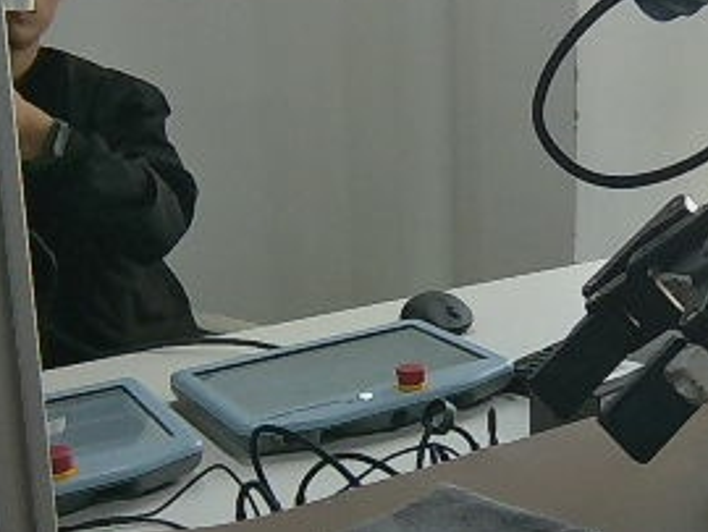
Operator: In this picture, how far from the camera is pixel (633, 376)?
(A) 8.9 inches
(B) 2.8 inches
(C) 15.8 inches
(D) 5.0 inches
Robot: C
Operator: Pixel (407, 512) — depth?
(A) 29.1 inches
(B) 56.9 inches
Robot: A
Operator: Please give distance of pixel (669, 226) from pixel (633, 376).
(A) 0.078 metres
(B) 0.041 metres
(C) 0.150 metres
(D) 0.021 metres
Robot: A
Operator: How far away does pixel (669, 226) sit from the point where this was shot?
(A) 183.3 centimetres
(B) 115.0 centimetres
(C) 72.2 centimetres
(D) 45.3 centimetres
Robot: D
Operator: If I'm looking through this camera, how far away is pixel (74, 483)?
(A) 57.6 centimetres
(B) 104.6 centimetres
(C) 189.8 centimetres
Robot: B
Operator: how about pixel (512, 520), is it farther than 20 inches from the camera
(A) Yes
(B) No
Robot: A
